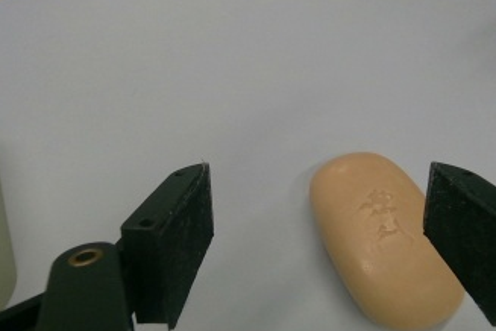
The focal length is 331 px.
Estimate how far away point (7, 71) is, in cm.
25.0
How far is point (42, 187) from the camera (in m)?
0.193
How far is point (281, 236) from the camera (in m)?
0.176
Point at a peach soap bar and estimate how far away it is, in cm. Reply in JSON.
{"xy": [381, 246], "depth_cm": 14.7}
